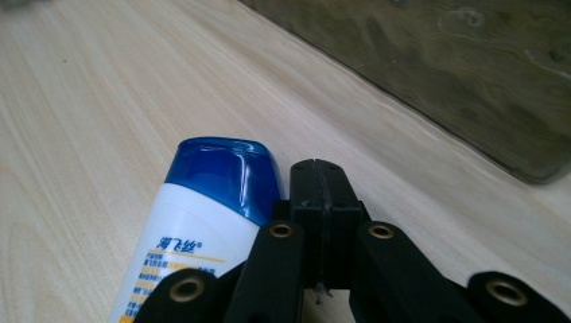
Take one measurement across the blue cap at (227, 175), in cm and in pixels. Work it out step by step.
True size ≈ 2.3 cm
Edges: (217, 199), (244, 140)
Size in pixels = √((244 − 217)² + (199 − 140)²) = 65 px
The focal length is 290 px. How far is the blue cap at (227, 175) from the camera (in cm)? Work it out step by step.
Distance from the camera = focal length × true size ÷ size in pixels = 290 × 2.3 ÷ 65 = 10.3 cm
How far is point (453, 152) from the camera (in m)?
0.135
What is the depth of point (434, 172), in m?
0.131
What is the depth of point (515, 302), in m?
0.051
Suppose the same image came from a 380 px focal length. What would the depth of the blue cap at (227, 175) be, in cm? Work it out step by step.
Distance from the camera = focal length × true size ÷ size in pixels = 380 × 2.3 ÷ 65 = 13.4 cm
